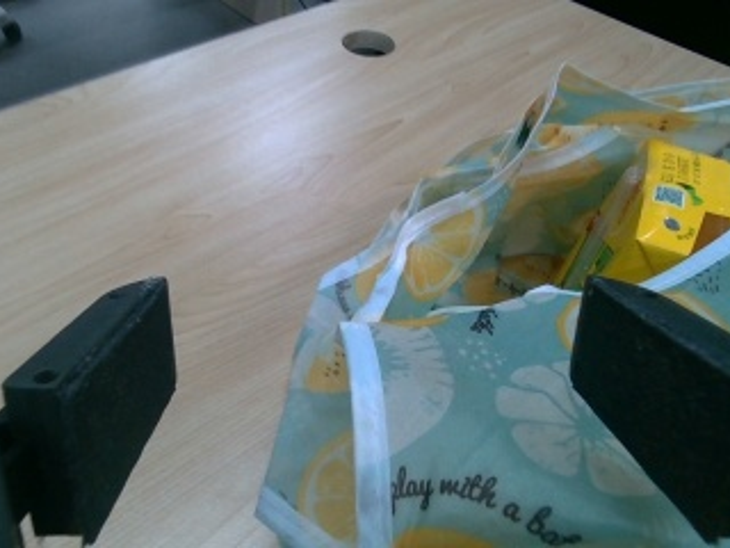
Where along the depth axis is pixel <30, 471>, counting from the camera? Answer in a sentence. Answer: Pixel <30, 471> has a depth from the camera of 0.060 m.
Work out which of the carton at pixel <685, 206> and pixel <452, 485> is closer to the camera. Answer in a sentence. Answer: Between the carton at pixel <685, 206> and pixel <452, 485>, the lens is nearest to pixel <452, 485>.
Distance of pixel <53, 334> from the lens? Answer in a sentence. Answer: The camera is separated from pixel <53, 334> by 0.239 m.
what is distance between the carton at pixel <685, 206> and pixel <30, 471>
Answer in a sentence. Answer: The actual distance between the carton at pixel <685, 206> and pixel <30, 471> is close to 0.203 m.
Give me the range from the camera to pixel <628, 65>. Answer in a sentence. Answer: From where the picture was taken, pixel <628, 65> is about 0.475 m away.
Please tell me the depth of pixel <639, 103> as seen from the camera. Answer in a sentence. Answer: The distance from the camera to pixel <639, 103> is 0.223 m.
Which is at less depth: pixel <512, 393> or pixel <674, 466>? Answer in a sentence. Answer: Looking at pixel <512, 393> and pixel <674, 466>, what sits nearer the lens is pixel <674, 466>.
